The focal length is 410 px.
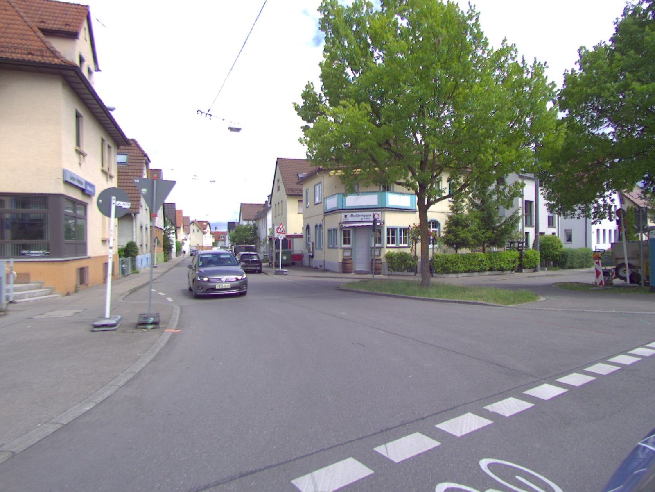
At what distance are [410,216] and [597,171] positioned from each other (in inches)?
464

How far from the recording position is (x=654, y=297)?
12.1m

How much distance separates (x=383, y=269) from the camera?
1000 inches

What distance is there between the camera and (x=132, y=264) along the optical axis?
28.1 meters

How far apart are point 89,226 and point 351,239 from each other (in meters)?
14.6

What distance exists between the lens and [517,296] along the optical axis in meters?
12.1

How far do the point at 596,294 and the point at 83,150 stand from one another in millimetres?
19890

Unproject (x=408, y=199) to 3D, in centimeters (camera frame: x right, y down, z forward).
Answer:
(530, -292, 2658)

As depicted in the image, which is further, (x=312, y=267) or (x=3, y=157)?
(x=312, y=267)

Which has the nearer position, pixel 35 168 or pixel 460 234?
pixel 35 168

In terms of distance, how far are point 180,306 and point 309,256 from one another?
2185 cm

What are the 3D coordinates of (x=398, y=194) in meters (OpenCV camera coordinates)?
(4.57, -3.19, 26.05)

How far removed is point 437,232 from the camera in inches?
1138

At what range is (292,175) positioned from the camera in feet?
143

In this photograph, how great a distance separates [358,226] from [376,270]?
2.98m

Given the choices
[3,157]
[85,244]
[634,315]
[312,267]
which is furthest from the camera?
[312,267]

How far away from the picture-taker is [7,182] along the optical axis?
44.0ft

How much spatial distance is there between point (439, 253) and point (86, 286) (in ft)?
60.8

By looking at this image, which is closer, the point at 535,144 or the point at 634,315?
the point at 634,315

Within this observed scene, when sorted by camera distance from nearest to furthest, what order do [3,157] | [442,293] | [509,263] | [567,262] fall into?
[442,293]
[3,157]
[509,263]
[567,262]

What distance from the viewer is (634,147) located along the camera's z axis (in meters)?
14.5

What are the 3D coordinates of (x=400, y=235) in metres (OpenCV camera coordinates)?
(4.73, -0.66, 26.27)

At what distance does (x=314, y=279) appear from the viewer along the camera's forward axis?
21885 mm
